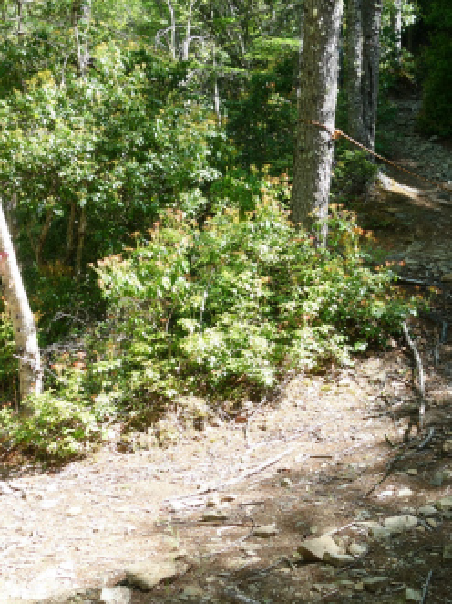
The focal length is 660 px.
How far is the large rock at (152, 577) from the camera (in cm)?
363.0
